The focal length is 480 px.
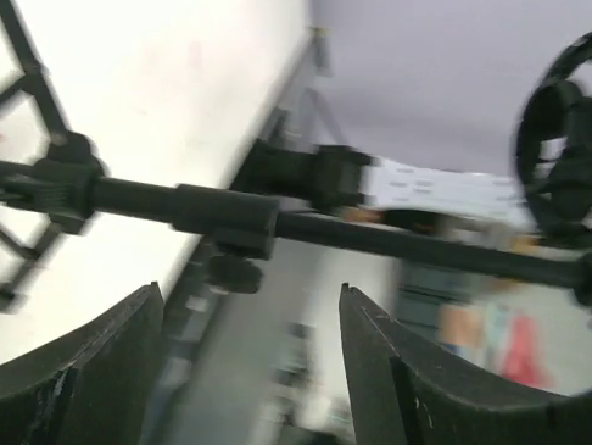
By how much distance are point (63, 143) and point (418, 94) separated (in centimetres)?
75.9

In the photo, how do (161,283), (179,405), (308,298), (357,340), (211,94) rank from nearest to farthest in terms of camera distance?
1. (357,340)
2. (161,283)
3. (211,94)
4. (179,405)
5. (308,298)

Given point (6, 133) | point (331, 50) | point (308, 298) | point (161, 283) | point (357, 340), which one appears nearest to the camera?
point (357, 340)

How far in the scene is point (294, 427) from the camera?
109.2 centimetres

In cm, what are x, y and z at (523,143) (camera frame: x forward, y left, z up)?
(22.9, -10.6, 3.7)

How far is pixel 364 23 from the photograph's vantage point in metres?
0.786

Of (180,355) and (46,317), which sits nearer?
(46,317)

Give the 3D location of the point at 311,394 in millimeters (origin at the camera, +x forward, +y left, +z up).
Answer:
(1148, -36, -417)

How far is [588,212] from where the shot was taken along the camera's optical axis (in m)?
0.215

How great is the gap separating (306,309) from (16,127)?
0.878m

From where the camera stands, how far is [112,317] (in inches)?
4.38

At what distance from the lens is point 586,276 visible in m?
0.185

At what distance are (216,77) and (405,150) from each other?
0.558 meters

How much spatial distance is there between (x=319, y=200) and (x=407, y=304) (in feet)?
7.064

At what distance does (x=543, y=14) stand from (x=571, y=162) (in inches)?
24.17

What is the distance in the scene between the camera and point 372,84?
86.7 cm

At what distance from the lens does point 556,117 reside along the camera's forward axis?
220 millimetres

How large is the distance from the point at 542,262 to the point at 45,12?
284mm

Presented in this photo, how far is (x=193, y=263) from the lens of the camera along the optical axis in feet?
1.645

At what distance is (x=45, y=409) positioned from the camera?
0.229ft

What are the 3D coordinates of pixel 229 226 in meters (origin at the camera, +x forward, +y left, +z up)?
(0.173, 0.024, -0.001)

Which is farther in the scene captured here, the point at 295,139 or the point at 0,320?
the point at 295,139

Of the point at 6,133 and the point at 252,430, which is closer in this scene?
the point at 6,133
